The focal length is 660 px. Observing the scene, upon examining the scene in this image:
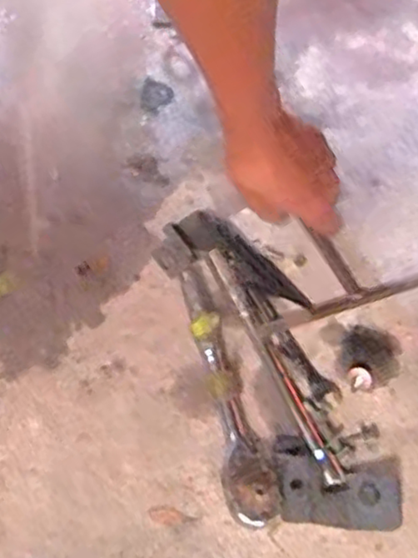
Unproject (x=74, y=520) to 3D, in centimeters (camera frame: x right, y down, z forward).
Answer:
(-8.8, 15.5, 44.6)

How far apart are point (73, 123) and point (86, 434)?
1.027ft

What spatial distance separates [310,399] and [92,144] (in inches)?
12.18

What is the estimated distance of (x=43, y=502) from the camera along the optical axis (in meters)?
0.447

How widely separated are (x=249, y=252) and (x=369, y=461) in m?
0.184

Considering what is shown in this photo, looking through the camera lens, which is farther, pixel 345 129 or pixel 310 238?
pixel 345 129

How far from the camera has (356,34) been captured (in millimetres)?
795

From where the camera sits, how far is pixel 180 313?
1.756 ft

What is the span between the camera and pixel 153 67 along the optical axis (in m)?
0.700

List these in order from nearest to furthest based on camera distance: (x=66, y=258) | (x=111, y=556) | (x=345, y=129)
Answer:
(x=111, y=556) < (x=66, y=258) < (x=345, y=129)

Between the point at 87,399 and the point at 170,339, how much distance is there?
0.258 ft

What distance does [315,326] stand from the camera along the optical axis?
548 millimetres

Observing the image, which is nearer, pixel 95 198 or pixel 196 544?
pixel 196 544

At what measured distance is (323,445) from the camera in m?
0.489

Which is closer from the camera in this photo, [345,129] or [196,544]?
[196,544]

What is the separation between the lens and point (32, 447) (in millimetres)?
463

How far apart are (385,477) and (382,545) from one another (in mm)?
42

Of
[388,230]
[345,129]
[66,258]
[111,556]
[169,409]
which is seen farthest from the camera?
[345,129]

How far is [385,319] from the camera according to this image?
0.565 meters

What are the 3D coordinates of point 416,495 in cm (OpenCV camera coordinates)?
(14.2, 14.7, 49.0)

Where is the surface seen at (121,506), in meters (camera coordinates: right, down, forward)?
(-0.059, 0.149, 0.457)

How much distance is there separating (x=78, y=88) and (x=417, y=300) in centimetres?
39.2

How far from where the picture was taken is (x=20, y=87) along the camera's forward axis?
664mm
